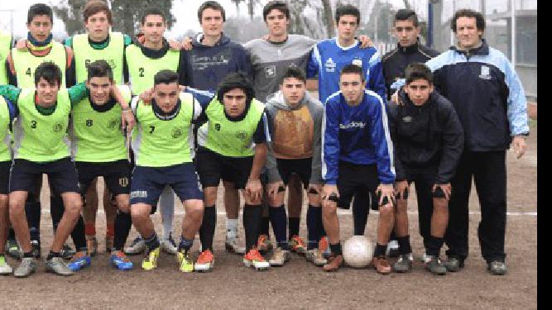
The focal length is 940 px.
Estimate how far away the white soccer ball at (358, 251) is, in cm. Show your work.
Opposite edges: (358, 235), (358, 268)
Real size ≈ 23.8 cm
Size in the image = 268 − 235 = 33 px
Distance = focal length × real size ÷ size in the image = 940 × 23.8 ÷ 33 = 677.9 cm
